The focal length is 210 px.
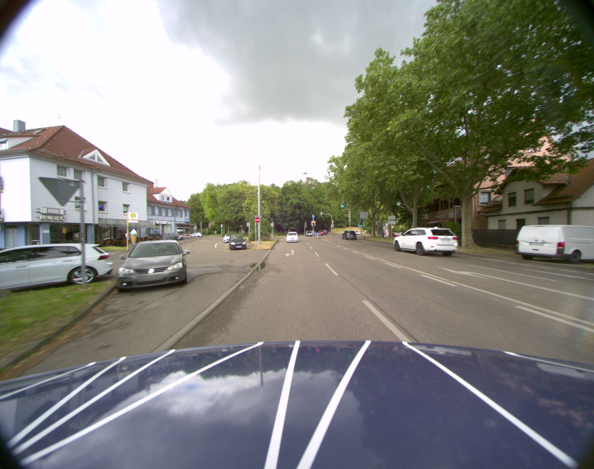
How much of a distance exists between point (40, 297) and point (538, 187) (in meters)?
30.5

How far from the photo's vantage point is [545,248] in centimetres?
1032

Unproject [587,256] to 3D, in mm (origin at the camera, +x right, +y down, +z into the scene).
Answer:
(14078, 971, 10140)

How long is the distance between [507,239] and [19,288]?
30.3 metres

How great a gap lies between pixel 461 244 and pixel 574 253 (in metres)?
4.43

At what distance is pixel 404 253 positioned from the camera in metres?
14.9

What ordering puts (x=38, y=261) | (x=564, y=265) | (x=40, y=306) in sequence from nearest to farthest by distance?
(x=40, y=306) → (x=38, y=261) → (x=564, y=265)

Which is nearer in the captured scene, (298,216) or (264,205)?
(264,205)

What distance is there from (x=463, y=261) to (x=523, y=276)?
13.2 feet

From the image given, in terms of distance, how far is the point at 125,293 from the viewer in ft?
18.0

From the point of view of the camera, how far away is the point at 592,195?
50.0 feet

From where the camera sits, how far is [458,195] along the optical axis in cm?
1680

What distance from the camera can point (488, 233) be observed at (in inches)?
836

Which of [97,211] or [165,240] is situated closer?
[97,211]

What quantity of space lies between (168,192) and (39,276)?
42.9 m

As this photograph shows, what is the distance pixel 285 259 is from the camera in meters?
13.5

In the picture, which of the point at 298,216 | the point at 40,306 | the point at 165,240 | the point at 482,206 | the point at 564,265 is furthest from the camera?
the point at 298,216

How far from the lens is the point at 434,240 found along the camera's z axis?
11618mm

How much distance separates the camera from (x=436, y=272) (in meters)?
8.00

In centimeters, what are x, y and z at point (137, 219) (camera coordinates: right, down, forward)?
(-1492, -165, 1940)

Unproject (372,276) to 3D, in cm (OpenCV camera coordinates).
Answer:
(277, 146, 772)

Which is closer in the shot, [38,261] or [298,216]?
[38,261]

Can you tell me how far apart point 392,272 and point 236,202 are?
61422mm
